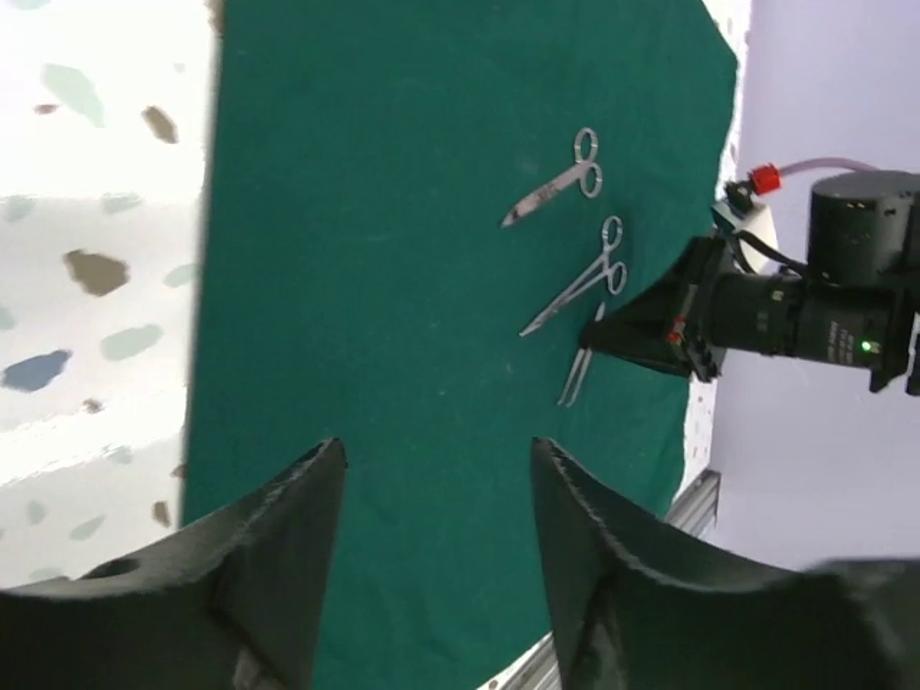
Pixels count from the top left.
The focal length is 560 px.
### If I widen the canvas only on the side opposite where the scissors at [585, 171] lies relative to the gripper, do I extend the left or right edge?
left

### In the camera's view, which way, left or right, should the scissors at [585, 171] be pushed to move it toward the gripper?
left

